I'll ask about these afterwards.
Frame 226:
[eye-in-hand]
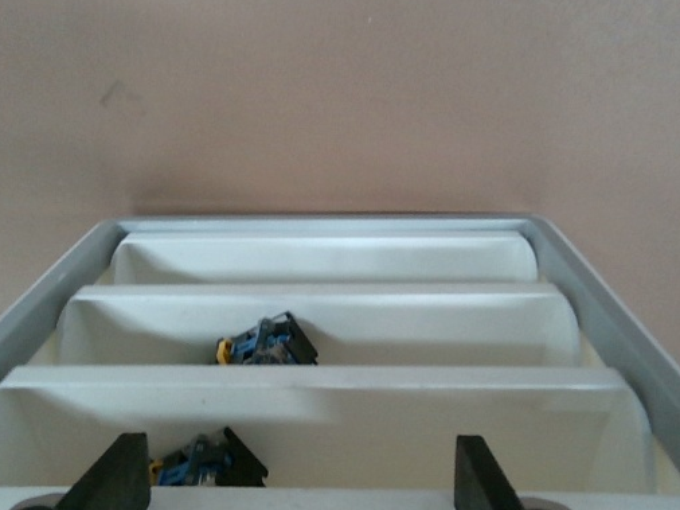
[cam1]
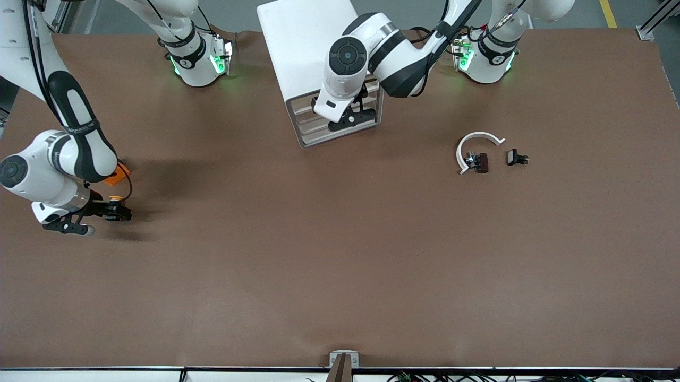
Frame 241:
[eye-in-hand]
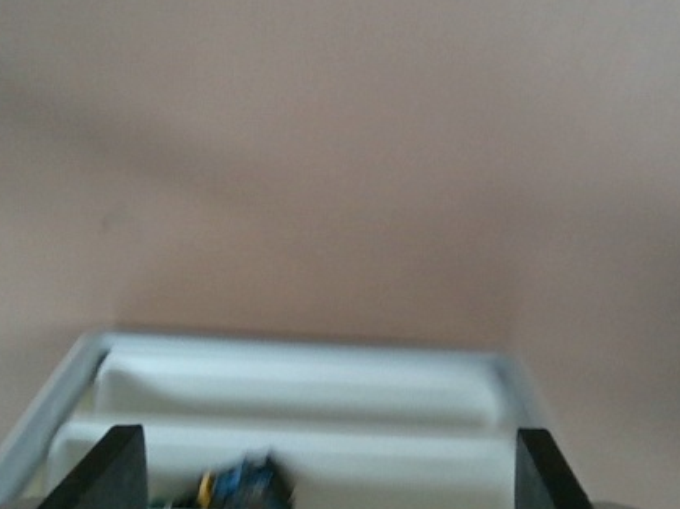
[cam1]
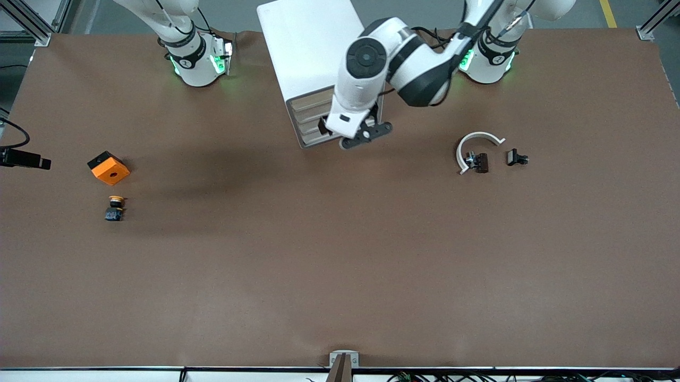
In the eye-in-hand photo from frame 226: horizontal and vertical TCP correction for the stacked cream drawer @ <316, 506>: 0.2 inches to the right, then 0.3 inches down.
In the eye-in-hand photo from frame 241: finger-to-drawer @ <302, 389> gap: 9.9 inches.
